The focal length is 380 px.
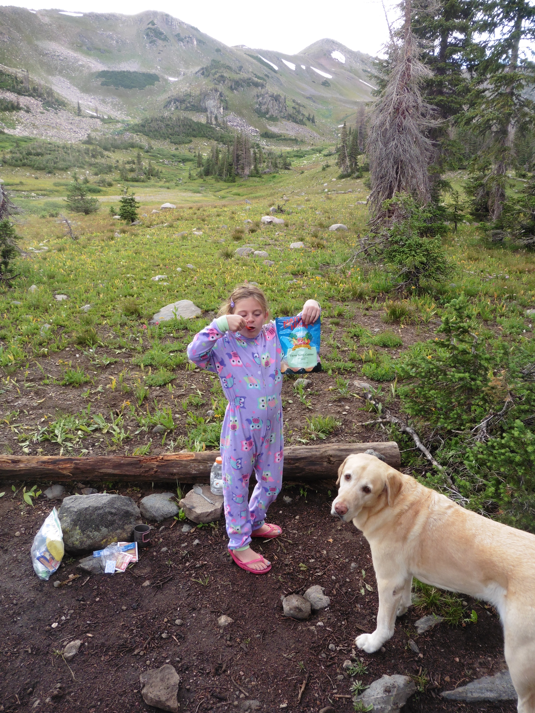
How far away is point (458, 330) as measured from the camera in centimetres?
403

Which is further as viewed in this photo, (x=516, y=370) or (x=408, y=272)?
(x=408, y=272)

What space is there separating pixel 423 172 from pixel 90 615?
15.5m

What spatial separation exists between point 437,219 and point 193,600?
17254 millimetres

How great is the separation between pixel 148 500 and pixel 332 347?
4619 millimetres

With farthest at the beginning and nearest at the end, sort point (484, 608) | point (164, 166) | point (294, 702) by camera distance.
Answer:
point (164, 166)
point (484, 608)
point (294, 702)

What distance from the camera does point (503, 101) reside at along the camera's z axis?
15.4m

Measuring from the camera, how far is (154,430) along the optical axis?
553cm

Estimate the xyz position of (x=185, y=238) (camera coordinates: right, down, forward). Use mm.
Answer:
(-3845, -5530, 17797)

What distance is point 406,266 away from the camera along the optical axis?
32.4 feet

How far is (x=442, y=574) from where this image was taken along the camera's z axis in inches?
98.0

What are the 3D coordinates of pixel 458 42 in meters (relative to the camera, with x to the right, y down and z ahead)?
(9.01, -14.84, 17.89)

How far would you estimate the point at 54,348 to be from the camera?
7.74m

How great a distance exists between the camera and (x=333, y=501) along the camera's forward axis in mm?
3205

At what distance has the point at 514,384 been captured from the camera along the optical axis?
369cm

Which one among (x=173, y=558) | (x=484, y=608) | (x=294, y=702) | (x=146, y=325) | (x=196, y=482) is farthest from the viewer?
(x=146, y=325)

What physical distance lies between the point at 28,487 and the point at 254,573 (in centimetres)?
287

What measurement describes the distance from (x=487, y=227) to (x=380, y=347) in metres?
12.4

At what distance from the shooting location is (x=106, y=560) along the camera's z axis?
3568 millimetres

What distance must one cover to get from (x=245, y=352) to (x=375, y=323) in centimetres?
608

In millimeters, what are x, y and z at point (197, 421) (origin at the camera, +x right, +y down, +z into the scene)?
(-1033, 960, 5582)

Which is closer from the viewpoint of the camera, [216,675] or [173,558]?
[216,675]
